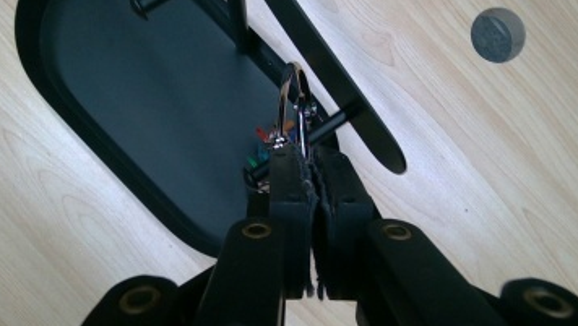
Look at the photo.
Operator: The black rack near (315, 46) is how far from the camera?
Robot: 11.2cm
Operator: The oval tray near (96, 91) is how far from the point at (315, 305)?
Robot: 26.1cm
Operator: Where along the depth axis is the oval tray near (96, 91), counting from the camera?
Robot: 29.1cm
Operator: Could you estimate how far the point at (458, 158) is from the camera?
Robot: 31.5cm
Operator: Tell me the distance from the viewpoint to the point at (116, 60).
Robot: 29.4cm
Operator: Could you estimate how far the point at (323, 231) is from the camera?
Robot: 8.5cm
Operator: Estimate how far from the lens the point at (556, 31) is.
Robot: 32.2cm
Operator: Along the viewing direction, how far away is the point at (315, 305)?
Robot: 30.4cm
